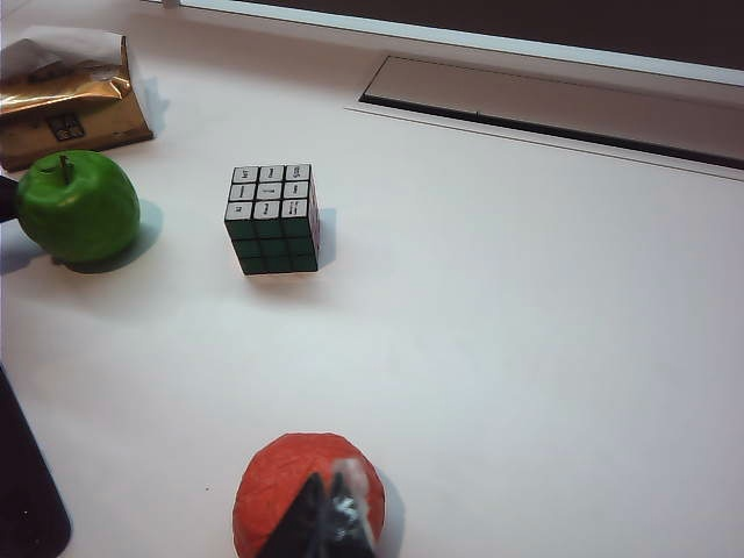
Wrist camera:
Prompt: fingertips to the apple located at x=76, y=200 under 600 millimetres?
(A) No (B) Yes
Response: (B)

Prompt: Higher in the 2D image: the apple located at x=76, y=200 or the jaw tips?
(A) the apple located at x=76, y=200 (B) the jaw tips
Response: (A)

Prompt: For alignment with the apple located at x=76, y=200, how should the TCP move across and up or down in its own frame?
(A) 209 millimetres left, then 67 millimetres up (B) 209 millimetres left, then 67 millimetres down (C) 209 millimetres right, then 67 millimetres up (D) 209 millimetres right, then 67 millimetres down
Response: (B)

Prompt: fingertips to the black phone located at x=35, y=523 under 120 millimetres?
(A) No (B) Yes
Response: (A)

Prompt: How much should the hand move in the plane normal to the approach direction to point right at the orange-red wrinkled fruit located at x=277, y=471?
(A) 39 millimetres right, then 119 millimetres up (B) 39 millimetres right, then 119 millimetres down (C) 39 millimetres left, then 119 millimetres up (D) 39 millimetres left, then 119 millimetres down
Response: (D)

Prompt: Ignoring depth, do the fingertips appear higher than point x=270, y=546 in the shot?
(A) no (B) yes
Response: (B)

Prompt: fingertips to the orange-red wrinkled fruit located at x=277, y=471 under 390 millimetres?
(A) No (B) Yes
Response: (B)

